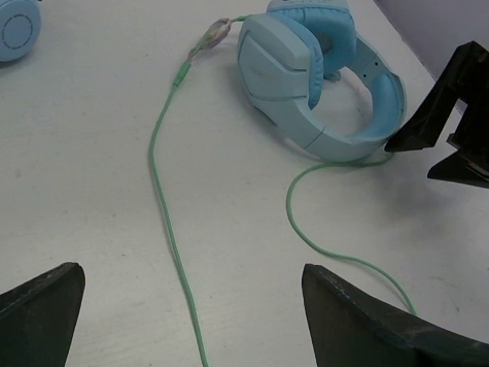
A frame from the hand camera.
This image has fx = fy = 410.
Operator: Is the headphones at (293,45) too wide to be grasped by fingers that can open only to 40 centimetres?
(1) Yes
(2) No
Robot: 2
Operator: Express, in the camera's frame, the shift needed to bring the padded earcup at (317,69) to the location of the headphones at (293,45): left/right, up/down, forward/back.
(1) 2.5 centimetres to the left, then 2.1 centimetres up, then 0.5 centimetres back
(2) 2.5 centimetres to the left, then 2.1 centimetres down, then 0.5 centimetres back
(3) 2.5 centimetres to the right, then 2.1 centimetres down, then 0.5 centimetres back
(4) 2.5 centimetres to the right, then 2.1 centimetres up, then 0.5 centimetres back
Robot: 1
